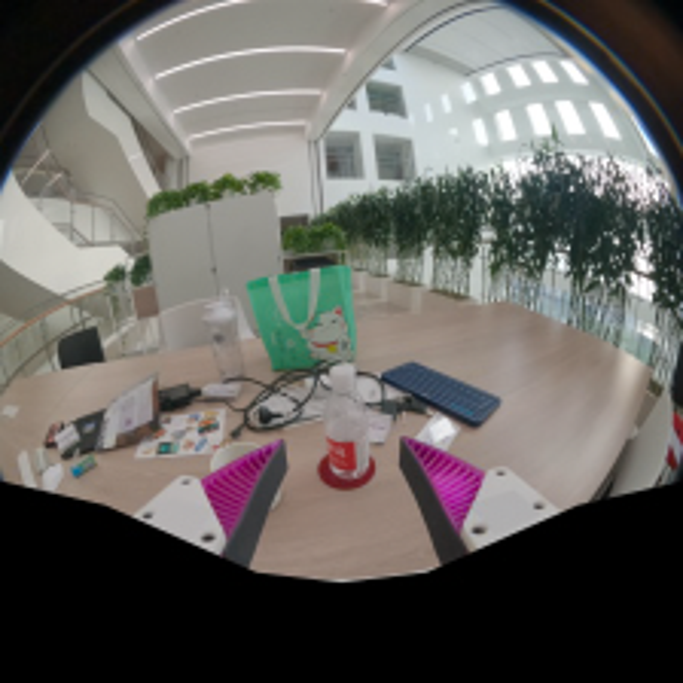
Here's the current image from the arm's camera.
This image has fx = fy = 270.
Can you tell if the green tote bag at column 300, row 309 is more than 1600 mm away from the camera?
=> No.
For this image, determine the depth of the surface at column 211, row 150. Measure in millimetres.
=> 5035 mm.
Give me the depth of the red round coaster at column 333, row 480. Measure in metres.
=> 0.356 m.
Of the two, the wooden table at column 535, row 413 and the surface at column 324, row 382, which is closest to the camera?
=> The wooden table at column 535, row 413.
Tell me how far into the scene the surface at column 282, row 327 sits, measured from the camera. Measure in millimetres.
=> 664 mm.
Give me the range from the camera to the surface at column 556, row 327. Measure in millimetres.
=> 869 mm.
